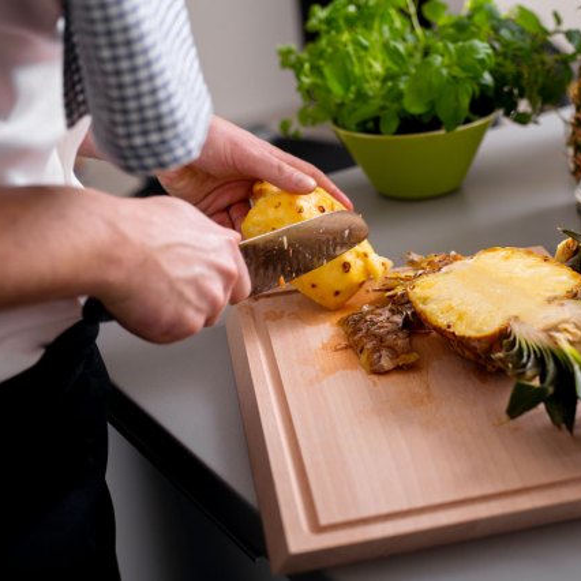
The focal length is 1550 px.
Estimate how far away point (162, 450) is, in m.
1.171
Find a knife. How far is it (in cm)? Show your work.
Position in the image: (300, 248)
Edges: (247, 269), (363, 221)
Size in the image = √((363 − 247)² + (269 − 221)²) = 126 px
Physical size ≈ 9.8 cm
Depth = focal length × physical size / size in the image = 1550 × 9.8 / 126 = 120.6 cm
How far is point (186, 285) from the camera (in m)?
1.040
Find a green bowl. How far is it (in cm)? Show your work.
Position in the image: (416, 158)
Edges: (356, 162), (475, 154)
Size in the image = √((475 − 356)² + (162 − 154)²) = 119 px
Physical size ≈ 11.4 cm
Depth = focal length × physical size / size in the image = 1550 × 11.4 / 119 = 148.5 cm
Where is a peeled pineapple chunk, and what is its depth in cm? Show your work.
Position in the image: (329, 274)
Edges: (252, 186), (360, 287)
Size in the image = √((360 − 252)² + (287 − 186)²) = 148 px
Physical size ≈ 11.9 cm
Depth = focal length × physical size / size in the image = 1550 × 11.9 / 148 = 124.6 cm
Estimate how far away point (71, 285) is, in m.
1.000
